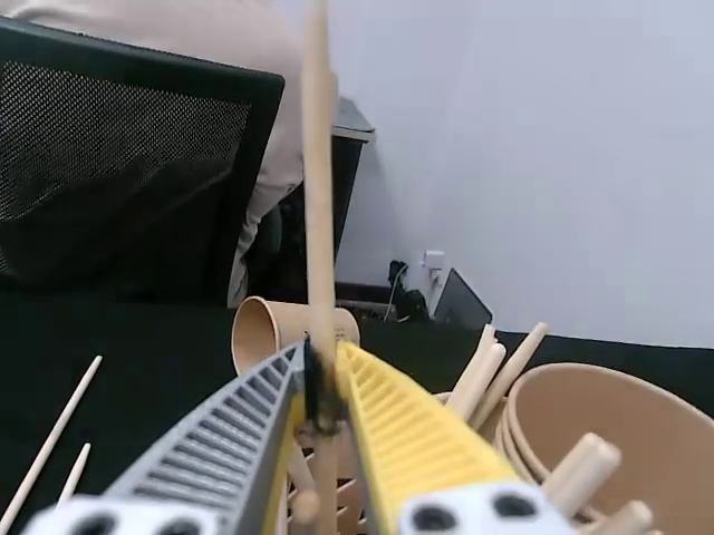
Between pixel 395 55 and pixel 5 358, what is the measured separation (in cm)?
125.5

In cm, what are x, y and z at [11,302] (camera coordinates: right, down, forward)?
(-30.2, 3.2, 44.1)

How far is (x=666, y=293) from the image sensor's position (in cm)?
76.0

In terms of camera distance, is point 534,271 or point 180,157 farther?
point 534,271

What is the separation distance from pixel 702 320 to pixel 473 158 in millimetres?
691

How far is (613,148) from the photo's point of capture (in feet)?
2.835

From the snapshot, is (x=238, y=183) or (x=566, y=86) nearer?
(x=238, y=183)

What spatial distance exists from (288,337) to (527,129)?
0.895m

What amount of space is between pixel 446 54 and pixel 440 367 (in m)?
1.110

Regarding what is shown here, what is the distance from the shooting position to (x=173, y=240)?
0.652 meters

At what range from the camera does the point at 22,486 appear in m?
0.290

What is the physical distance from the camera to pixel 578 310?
92.2 cm

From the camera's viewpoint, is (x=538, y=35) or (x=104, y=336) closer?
(x=104, y=336)

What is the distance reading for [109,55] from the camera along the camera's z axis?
464 millimetres

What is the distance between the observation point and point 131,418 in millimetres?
355

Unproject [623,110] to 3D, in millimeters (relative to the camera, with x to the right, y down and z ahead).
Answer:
(445, -261, 847)

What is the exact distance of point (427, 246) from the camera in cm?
146.8

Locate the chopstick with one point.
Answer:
[318,166]
